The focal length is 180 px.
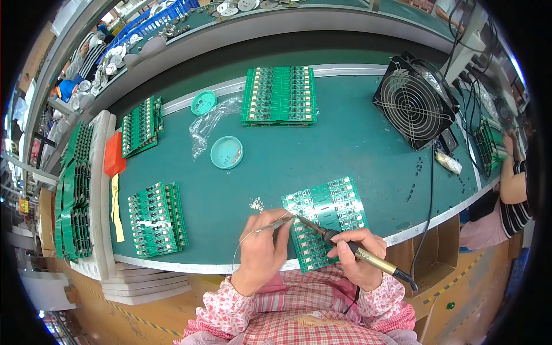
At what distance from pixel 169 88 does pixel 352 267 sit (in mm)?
598

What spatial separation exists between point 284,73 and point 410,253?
75.5 centimetres

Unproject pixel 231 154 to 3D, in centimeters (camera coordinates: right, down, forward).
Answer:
(-7.8, -4.2, 33.8)

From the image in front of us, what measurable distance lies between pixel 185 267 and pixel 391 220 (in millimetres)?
415

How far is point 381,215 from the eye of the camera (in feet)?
0.900

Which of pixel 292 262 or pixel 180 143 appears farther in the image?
pixel 180 143

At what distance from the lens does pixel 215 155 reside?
342mm

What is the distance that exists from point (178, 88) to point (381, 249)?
0.581 m

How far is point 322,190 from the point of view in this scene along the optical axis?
0.984ft

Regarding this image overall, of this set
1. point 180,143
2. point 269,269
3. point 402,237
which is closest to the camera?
point 269,269

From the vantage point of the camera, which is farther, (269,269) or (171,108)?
(171,108)

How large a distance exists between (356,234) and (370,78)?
37.1 centimetres

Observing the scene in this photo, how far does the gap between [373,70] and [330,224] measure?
15.61 inches

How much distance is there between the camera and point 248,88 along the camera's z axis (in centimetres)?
33.4

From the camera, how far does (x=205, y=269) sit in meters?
0.292

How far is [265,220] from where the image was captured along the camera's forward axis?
230 millimetres

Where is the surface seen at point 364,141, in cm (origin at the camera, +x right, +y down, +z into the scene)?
(18.4, -6.8, 31.0)

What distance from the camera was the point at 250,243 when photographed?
0.741ft

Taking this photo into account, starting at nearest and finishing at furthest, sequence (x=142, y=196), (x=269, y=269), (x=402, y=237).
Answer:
(x=269, y=269), (x=402, y=237), (x=142, y=196)

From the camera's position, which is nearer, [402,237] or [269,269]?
[269,269]

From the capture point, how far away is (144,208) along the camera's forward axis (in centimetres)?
30.6

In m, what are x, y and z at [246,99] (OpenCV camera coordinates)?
(-0.050, -0.153, 0.331)

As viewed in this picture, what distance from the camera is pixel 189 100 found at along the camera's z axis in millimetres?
387
